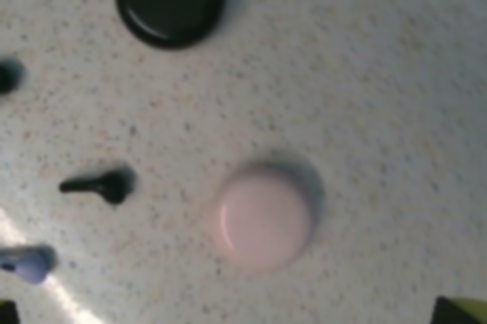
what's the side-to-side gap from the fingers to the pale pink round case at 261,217 Right by 0.7 inches.
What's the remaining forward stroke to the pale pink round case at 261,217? 4.0 inches.
